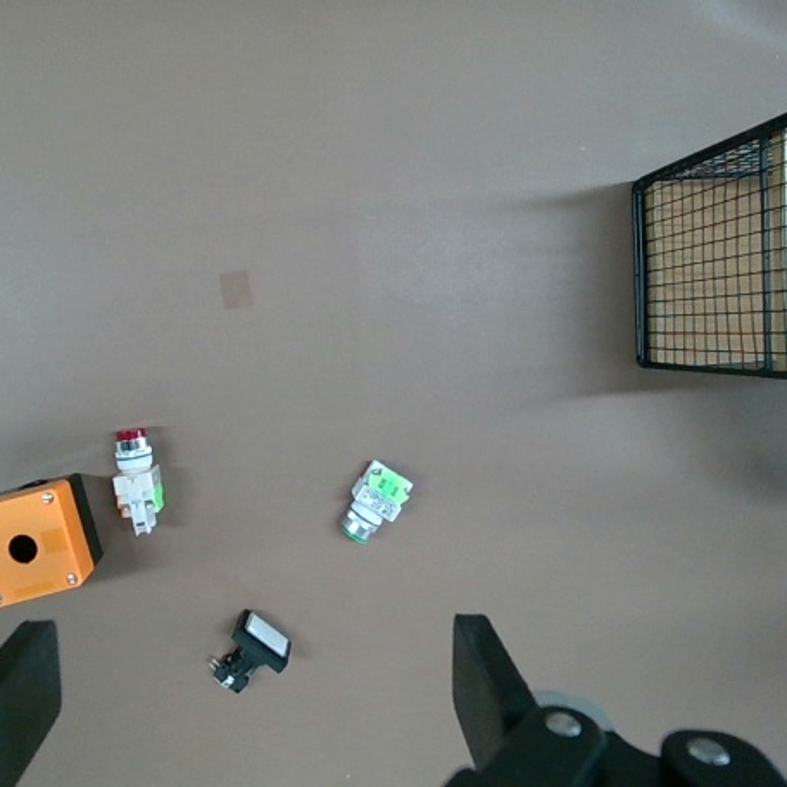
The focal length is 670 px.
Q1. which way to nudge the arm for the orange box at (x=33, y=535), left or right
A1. left

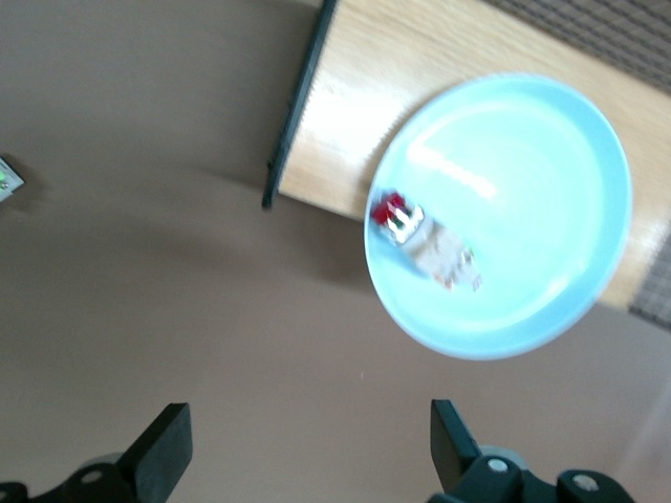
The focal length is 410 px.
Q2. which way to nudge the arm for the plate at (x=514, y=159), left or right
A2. right

